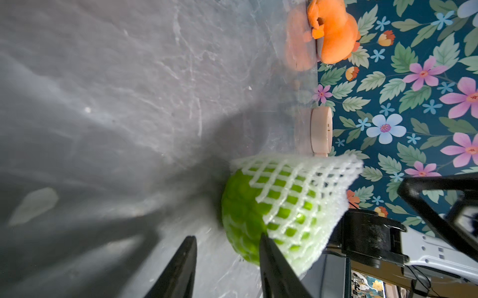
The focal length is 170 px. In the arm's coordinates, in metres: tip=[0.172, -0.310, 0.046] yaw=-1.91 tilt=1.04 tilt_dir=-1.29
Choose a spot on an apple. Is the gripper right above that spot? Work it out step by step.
Apple: at (240, 206)
Spot straight below the gripper: (188, 228)
Error right in the picture ≈ 0.017 m
Error up in the picture ≈ 0.015 m
Picture right, in the arm's axes = (cos(yaw), sin(yaw)) = (cos(-1.91), sin(-1.91)) = (-0.333, -0.943)
Picture up, in the arm's axes = (-sin(yaw), cos(yaw)) = (0.943, -0.333)
Move = error right × picture right + error up × picture up = 0.017 × (-0.333, -0.943) + 0.015 × (0.943, -0.333) = (0.008, -0.021) m
New position = tip + move = (0.172, -0.310) + (0.008, -0.021) = (0.180, -0.331) m
Distance to move = √(0.008² + (-0.021)²) = 0.022 m
Lined up (within 0.02 m)? 0.022 ≥ 0.02, so no
